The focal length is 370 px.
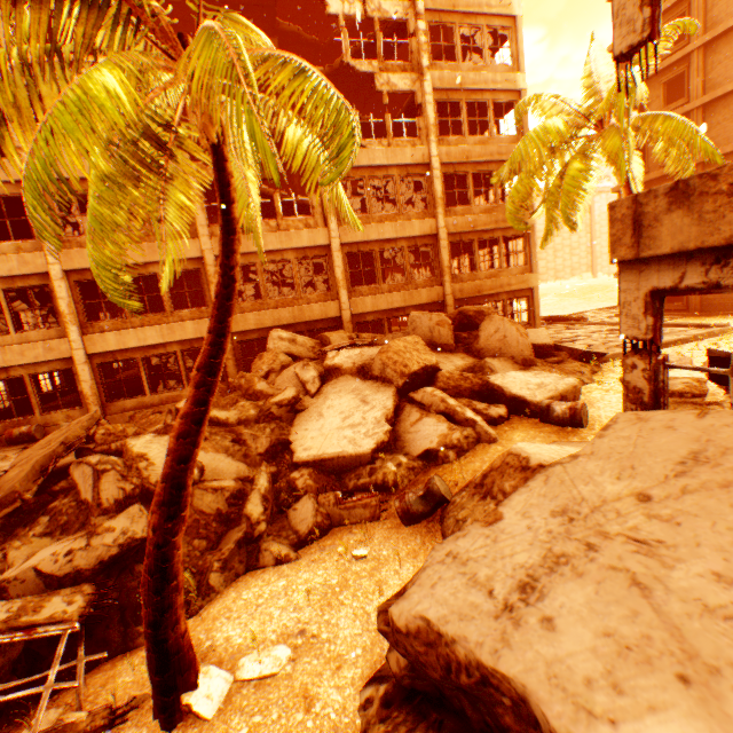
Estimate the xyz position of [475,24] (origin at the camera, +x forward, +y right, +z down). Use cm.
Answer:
(1609, 480, -1501)

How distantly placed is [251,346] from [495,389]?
1660 centimetres

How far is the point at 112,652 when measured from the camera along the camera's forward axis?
468 centimetres

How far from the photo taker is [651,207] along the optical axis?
374 centimetres

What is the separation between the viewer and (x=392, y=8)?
49.3 ft

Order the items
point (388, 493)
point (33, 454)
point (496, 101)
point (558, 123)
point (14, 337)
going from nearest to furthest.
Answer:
point (388, 493), point (33, 454), point (558, 123), point (14, 337), point (496, 101)

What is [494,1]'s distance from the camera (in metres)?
16.1

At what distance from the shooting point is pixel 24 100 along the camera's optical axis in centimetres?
408

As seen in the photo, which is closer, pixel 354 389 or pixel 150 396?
pixel 354 389

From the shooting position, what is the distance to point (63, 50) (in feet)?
13.1

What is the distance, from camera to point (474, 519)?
4957 mm

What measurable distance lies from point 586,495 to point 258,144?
3.78m

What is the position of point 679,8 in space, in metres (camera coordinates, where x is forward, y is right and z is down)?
(21.66, 18.51, -21.15)

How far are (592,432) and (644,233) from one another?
4.78m

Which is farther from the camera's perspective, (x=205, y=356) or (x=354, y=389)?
(x=354, y=389)

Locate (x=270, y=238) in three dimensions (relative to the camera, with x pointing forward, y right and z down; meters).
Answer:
(14.66, -3.83, -5.11)

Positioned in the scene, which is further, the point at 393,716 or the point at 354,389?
the point at 354,389

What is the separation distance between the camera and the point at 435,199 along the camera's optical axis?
1636 cm

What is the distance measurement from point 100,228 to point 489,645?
5.42 metres

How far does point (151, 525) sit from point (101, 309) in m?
31.1

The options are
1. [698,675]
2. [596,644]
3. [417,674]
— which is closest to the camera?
[698,675]

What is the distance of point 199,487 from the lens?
6945 mm

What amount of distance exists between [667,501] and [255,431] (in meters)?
8.39
